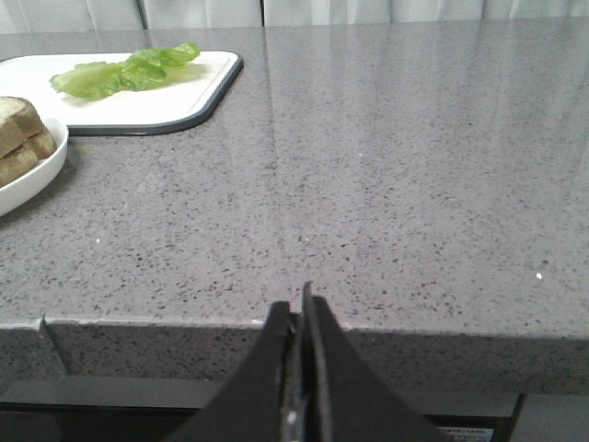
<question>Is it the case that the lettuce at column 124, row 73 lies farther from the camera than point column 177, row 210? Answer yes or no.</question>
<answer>yes</answer>
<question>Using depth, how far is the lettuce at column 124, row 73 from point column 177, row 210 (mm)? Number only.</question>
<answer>251</answer>
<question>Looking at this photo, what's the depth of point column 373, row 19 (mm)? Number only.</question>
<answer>725</answer>
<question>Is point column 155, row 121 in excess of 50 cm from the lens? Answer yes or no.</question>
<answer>no</answer>
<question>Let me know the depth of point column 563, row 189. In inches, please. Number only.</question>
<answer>10.9</answer>
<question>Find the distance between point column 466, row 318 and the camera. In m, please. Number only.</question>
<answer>0.194</answer>
